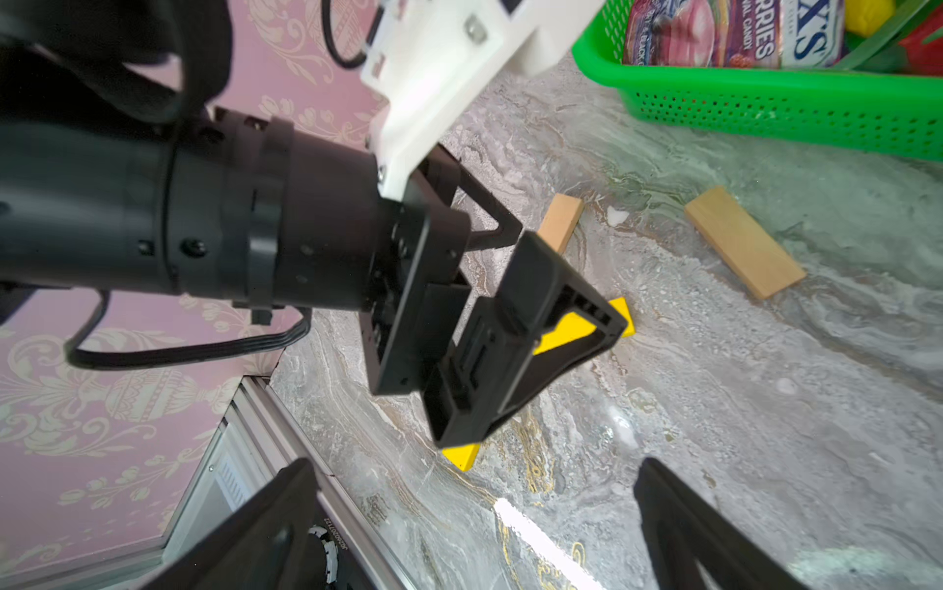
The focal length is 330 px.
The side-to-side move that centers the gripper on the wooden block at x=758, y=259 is 212 millimeters right.
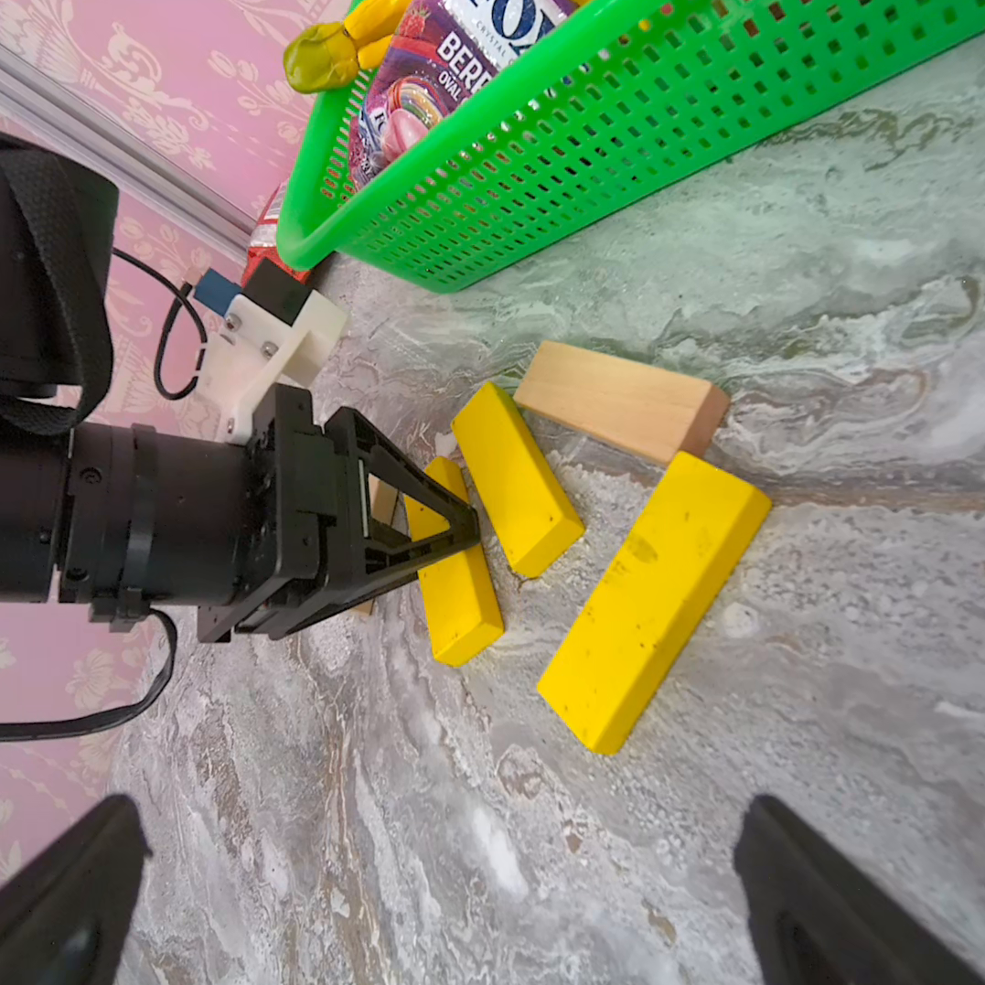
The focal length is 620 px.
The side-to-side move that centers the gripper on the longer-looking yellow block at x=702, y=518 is 82 millimeters right.
